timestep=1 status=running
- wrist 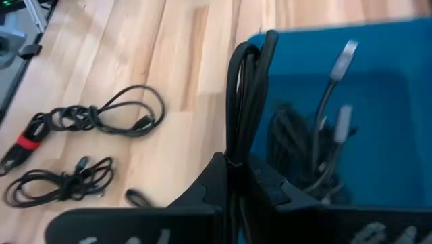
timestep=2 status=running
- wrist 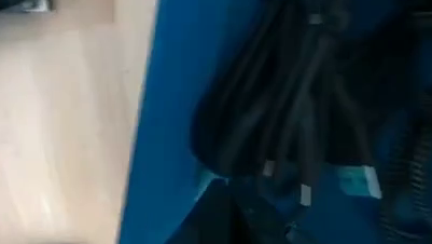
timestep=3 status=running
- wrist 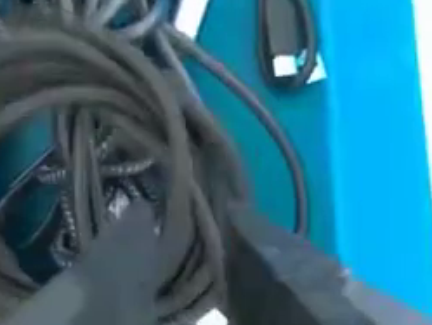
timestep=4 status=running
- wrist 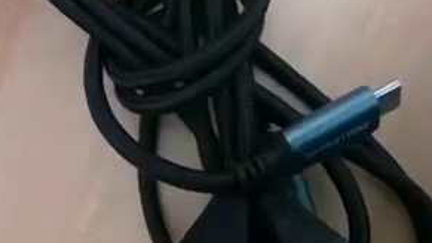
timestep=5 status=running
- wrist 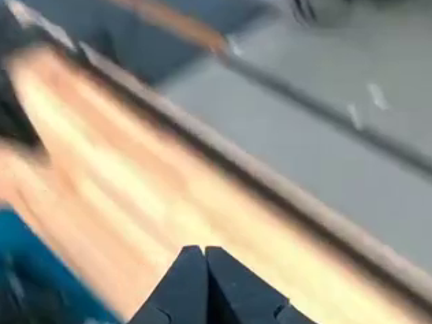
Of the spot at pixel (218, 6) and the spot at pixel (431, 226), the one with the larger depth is the spot at pixel (218, 6).
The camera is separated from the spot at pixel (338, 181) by 174 cm.
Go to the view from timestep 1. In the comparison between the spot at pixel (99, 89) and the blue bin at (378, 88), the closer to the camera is the blue bin at (378, 88).
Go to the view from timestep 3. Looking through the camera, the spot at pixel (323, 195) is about 22 cm away.
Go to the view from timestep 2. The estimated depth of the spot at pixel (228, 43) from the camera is 15 cm.
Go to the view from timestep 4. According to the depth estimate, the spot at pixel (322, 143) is 10 cm from the camera.
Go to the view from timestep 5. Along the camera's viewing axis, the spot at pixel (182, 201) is 58 cm out.
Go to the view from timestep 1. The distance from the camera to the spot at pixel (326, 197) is 19 cm.
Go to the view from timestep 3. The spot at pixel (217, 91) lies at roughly 22 cm from the camera.
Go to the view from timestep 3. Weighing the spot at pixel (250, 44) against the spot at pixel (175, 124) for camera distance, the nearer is the spot at pixel (175, 124).
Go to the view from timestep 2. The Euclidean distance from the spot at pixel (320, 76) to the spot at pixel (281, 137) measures 3 cm.
